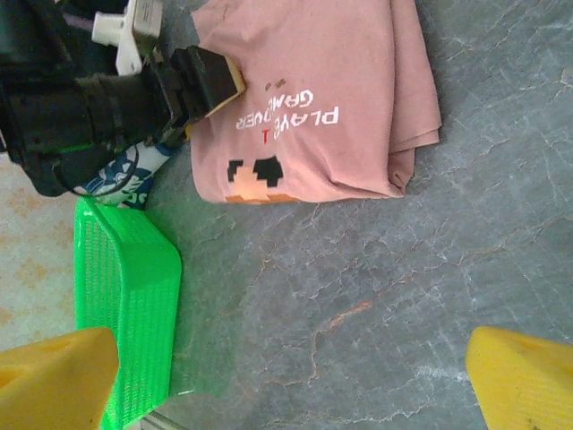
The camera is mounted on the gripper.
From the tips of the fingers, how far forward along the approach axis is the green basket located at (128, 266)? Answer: 29.7cm.
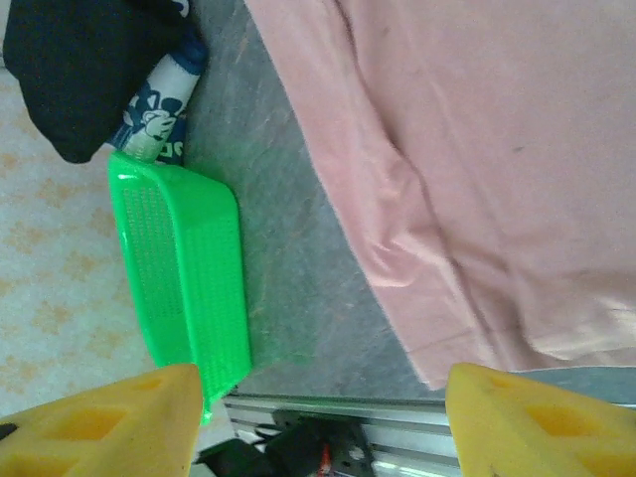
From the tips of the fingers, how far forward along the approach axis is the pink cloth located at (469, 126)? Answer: 18.4cm.
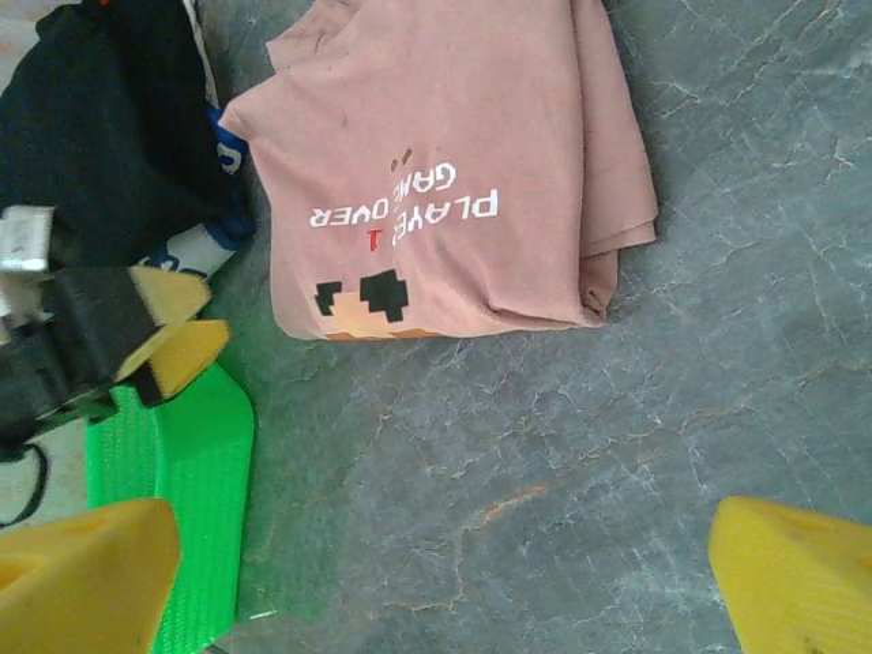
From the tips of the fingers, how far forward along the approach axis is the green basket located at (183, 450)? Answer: 27.9cm.
